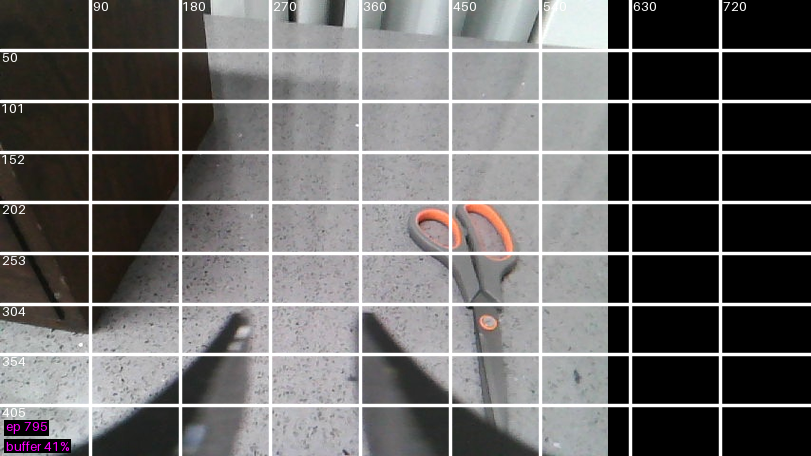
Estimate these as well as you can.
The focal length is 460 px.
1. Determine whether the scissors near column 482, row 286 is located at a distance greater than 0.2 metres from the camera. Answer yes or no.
yes
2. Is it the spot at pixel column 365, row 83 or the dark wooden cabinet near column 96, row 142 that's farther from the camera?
the spot at pixel column 365, row 83
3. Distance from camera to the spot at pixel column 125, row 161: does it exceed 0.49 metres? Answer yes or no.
no
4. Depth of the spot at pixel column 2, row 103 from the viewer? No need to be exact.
0.19 metres
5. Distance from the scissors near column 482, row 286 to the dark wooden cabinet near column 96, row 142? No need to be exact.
0.26 metres
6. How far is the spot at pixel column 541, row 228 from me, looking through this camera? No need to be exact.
0.38 metres
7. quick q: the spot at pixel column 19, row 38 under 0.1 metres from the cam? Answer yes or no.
no
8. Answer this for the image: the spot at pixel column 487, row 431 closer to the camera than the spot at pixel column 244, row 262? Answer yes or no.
yes
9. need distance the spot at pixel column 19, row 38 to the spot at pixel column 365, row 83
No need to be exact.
0.40 metres
